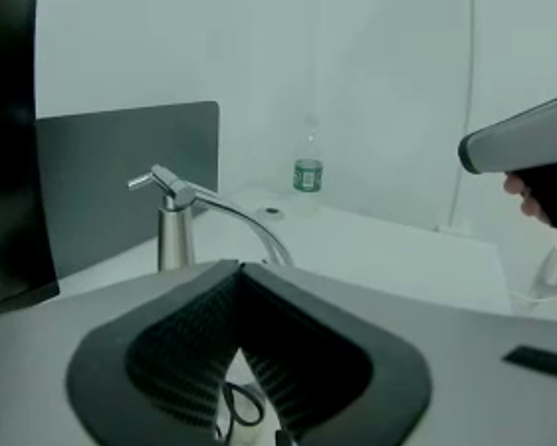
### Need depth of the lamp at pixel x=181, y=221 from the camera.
7.2 inches

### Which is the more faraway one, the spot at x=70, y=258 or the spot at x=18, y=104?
the spot at x=70, y=258

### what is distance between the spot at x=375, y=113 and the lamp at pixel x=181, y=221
25.8 inches

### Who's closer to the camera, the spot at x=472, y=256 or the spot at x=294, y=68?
the spot at x=472, y=256

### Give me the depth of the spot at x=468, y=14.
19.8 inches

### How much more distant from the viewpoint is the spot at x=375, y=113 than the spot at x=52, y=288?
17.8 inches

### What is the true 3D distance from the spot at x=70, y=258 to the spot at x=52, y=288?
6.5 inches

